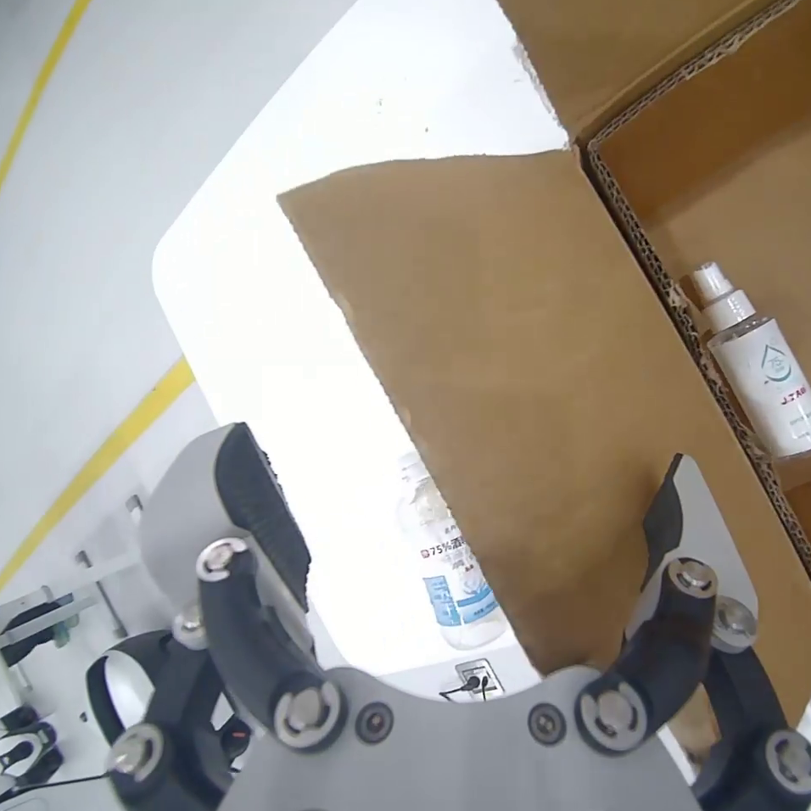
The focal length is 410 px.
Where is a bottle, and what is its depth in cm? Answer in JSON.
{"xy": [756, 360], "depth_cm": 24.4}
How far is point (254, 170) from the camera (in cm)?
40.2
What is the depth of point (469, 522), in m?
0.098
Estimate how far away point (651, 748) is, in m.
0.057
